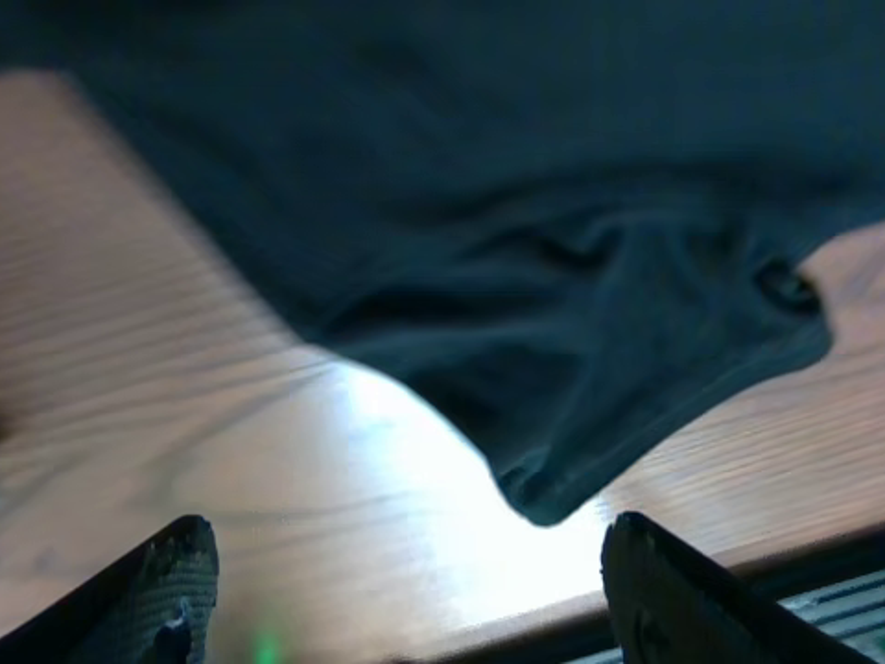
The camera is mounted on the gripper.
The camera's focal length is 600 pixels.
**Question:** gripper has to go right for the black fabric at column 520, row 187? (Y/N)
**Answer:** Y

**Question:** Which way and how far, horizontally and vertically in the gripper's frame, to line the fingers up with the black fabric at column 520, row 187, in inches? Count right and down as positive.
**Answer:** 1.5, -1.1

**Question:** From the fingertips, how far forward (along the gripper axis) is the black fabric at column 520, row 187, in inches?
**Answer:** 5.3

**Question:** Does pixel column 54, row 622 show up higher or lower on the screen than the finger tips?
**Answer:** lower

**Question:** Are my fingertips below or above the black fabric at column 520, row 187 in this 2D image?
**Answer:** below

